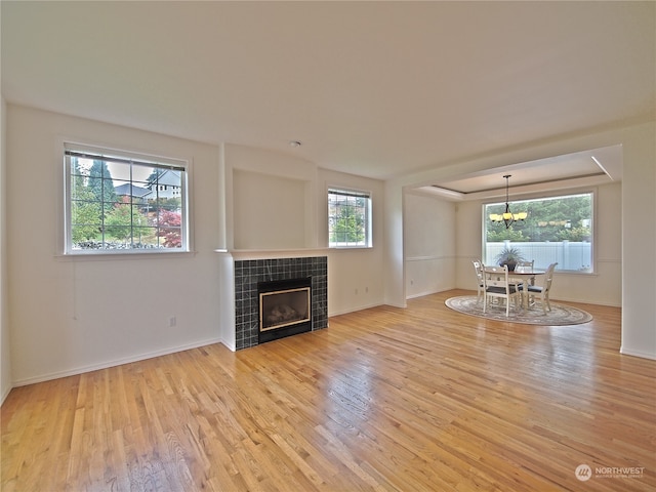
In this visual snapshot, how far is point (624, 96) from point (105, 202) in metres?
5.33

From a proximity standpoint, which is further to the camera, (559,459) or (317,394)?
(317,394)

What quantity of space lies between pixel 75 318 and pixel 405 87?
3.97 meters

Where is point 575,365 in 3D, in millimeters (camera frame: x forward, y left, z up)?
(3016, -2641, -1274)

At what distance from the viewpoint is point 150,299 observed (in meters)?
3.39

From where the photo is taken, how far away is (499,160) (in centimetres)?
421

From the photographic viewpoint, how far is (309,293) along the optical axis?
4410mm

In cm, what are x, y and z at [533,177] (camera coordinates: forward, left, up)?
(579, -421, 140)

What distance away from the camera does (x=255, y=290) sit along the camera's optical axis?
3.79m

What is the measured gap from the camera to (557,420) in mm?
2084

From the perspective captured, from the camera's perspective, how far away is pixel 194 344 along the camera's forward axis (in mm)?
3701

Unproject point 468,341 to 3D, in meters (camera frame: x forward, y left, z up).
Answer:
(3.78, -1.88, -1.28)

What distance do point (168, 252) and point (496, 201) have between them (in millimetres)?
7533

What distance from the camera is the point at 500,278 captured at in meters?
5.30

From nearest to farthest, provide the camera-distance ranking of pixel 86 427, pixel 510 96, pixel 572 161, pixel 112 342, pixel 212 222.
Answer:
pixel 86 427, pixel 510 96, pixel 112 342, pixel 212 222, pixel 572 161

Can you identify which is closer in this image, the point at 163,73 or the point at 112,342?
the point at 163,73

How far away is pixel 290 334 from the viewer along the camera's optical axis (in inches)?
163

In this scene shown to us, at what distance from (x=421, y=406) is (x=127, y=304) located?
10.7 ft

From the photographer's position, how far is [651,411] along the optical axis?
2188 millimetres

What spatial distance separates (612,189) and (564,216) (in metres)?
0.92

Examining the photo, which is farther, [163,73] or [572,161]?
[572,161]

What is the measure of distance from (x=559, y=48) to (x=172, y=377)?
13.9ft

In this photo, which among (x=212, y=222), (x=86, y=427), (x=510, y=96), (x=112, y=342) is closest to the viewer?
(x=86, y=427)
